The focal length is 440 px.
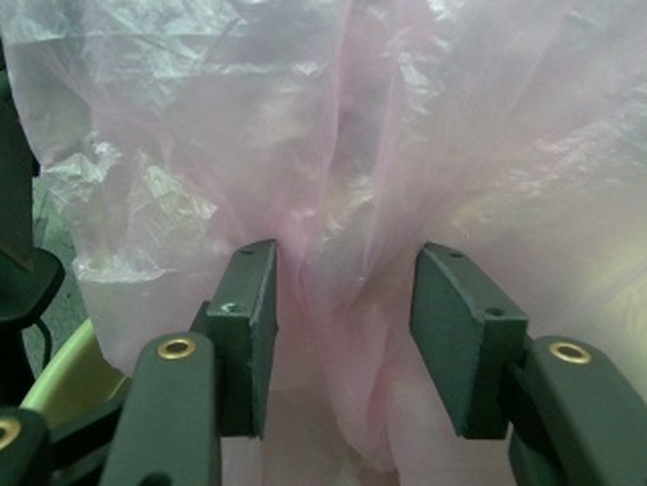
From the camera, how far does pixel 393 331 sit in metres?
0.149

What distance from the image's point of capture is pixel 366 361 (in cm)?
14.9

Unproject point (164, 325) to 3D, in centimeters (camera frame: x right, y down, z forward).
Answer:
(-5.1, 2.6, 14.0)

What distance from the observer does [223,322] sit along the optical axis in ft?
0.251

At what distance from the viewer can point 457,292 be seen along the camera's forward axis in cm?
8.8

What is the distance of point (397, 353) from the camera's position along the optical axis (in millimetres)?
151

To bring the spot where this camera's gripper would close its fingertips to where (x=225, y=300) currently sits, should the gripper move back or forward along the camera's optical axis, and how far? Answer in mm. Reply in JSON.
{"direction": "back", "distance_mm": 31}

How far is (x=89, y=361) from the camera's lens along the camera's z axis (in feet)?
0.509

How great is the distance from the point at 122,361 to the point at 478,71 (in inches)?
5.29

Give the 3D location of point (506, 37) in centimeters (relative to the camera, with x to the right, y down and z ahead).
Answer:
(4.2, -4.7, 10.3)

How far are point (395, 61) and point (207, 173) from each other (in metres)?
0.058

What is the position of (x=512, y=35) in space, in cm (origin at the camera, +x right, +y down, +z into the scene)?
(4.3, -4.8, 10.3)

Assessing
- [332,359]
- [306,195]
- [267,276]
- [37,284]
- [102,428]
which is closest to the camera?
[102,428]

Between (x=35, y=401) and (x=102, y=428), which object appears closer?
(x=102, y=428)

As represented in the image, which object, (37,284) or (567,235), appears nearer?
(567,235)

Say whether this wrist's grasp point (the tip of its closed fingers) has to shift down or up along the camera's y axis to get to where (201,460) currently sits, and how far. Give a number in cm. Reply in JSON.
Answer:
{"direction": "down", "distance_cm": 1.9}

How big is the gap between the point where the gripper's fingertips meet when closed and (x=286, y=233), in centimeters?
2.3

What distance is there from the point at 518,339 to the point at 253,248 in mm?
68

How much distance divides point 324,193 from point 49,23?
0.074 meters

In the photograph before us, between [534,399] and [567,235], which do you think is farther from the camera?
[567,235]

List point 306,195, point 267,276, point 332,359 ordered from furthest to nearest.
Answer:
point 332,359, point 306,195, point 267,276

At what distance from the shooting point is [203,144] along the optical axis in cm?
12.0

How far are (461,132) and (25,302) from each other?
43.1 centimetres

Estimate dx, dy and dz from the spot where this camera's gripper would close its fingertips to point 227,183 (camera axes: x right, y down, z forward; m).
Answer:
(-0.031, -0.023, 0.011)

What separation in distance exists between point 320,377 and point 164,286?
0.064m

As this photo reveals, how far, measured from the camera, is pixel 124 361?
14.1 centimetres

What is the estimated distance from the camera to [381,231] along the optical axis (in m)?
0.119
